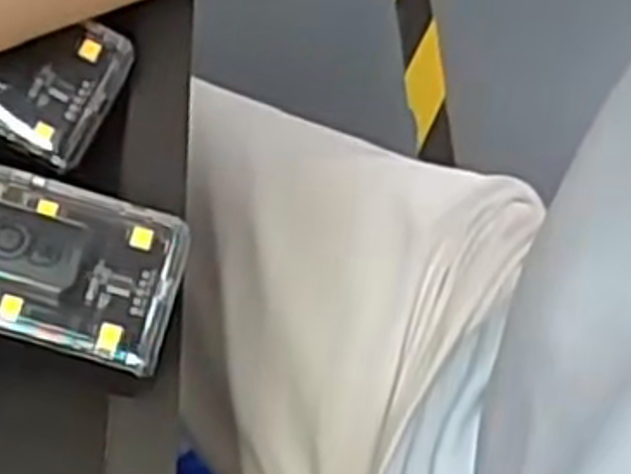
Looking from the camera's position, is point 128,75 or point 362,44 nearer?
point 128,75

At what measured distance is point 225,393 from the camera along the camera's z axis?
0.578m

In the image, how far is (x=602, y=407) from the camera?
0.895ft

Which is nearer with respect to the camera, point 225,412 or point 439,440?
point 439,440

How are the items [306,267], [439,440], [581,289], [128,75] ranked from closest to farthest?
[581,289] < [128,75] < [439,440] < [306,267]

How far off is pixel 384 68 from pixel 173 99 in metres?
0.964

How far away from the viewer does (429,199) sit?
59.8cm

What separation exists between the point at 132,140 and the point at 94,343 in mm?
73

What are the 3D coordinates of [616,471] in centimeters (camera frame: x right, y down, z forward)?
(6.7, 5.2, 26.8)

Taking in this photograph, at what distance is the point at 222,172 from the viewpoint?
57.5 cm

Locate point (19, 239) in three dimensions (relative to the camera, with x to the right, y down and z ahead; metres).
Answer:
(-0.074, 0.001, 0.288)

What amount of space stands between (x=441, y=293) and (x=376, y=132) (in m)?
0.784

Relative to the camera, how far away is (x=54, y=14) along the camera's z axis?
0.303 metres

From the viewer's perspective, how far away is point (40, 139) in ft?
1.065

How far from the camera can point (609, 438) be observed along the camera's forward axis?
270 millimetres

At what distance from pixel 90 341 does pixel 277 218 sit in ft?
0.951

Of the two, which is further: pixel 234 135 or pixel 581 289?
pixel 234 135

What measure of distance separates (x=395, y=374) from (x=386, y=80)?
2.531ft

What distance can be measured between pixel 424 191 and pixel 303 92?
710mm

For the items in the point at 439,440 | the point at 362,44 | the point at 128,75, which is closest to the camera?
the point at 128,75

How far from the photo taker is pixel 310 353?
1.863 ft

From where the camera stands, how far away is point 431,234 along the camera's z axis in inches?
22.94

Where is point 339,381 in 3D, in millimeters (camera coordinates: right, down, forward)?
(12, 70, 568)
